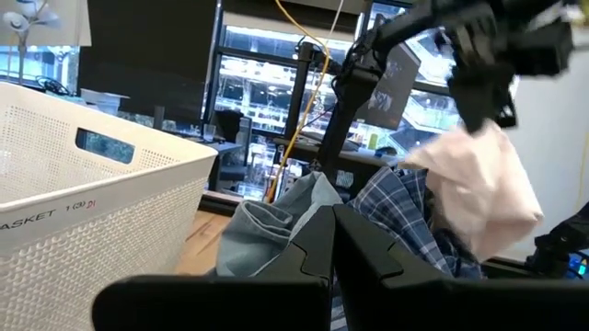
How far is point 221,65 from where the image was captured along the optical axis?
3276 millimetres

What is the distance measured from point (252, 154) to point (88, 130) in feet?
9.656

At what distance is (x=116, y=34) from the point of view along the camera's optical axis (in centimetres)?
294.0

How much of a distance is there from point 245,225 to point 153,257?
0.458ft

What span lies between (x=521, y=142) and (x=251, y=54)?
9.050 feet

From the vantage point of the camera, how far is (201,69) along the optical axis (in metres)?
2.975

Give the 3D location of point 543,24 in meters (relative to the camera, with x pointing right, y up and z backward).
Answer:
(0.280, 0.164, -0.335)

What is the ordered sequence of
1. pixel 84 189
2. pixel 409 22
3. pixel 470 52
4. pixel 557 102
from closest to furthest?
pixel 84 189, pixel 470 52, pixel 409 22, pixel 557 102

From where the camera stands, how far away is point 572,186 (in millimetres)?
2603

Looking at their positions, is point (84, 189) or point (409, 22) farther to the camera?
point (409, 22)

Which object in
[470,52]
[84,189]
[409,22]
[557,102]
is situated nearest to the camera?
[84,189]

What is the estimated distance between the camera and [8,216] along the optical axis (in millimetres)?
118

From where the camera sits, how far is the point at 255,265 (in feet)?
1.172

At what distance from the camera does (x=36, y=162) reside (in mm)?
373

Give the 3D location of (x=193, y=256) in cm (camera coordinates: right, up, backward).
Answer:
(-18.0, -15.4, -51.7)

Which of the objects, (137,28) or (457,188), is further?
(137,28)

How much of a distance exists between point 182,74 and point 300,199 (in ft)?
9.784

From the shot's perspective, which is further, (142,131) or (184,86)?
(184,86)

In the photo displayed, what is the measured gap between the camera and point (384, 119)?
4.232 feet

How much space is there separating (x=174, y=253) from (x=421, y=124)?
3076mm

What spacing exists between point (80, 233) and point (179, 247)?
7.09 inches

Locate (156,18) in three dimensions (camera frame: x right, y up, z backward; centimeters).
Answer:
(-138.7, 148.4, -291.7)

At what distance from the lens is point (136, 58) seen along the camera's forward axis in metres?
2.959
